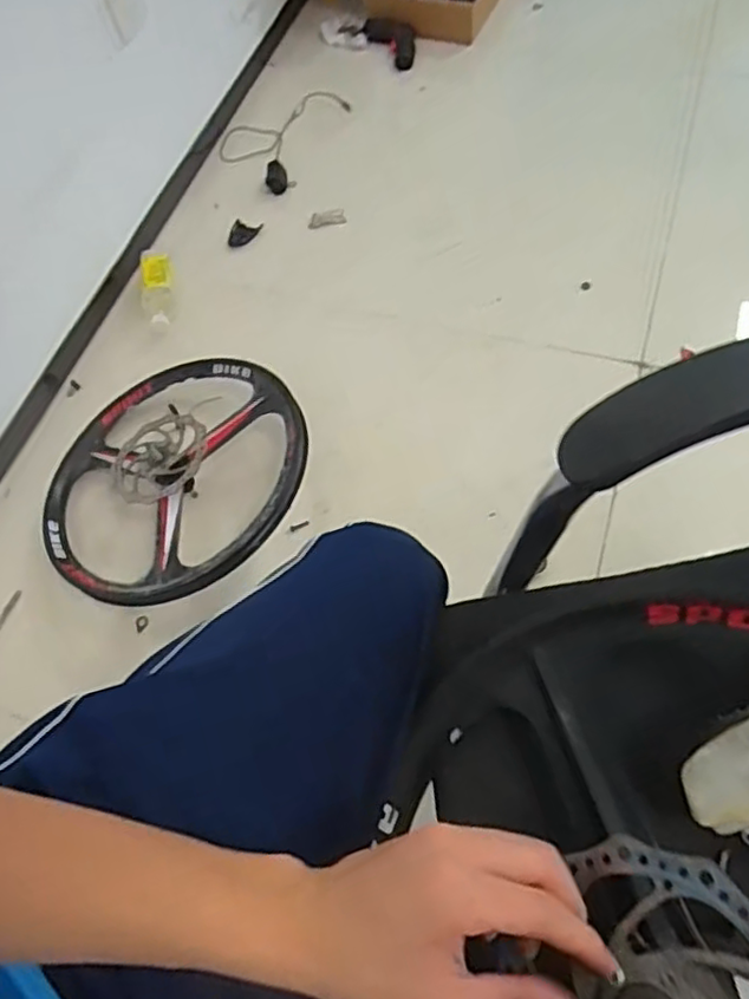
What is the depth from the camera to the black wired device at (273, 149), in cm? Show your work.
Edges: (344, 98), (268, 192)
Actual size across the line of sight ≈ 25.3 cm
Size in the image = √((344 − 268)² + (192 − 98)²) = 121 px
Focal length ≈ 740 px
Distance from the camera = focal length × actual size ÷ size in the image = 740 × 25.3 ÷ 121 = 154.7 cm
